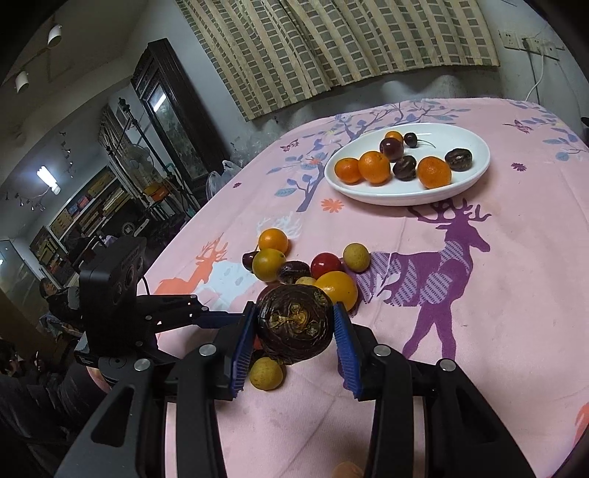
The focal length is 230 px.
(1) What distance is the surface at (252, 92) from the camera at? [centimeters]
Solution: approx. 103.5 cm
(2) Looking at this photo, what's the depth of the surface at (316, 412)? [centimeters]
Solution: approx. 13.3 cm
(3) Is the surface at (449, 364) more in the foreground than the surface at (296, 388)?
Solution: yes
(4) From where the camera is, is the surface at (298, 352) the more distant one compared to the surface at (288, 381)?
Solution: no
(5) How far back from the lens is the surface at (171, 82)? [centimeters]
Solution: approx. 108.1 cm
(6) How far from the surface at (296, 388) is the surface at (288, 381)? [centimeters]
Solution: approx. 1.0 cm
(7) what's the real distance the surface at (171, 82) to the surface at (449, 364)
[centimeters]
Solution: approx. 183.6 cm
